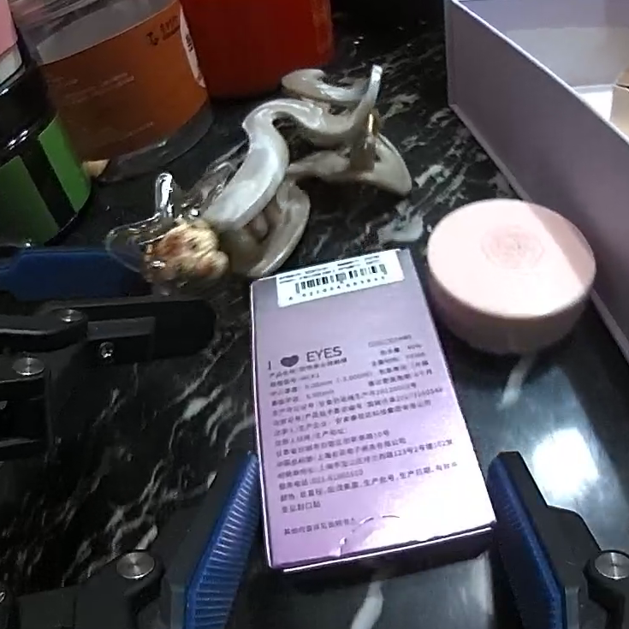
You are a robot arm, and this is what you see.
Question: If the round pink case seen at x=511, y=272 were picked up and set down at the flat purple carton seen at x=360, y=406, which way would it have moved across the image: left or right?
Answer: left

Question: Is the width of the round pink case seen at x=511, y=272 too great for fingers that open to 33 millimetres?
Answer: yes

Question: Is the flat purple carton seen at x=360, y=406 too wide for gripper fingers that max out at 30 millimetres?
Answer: yes

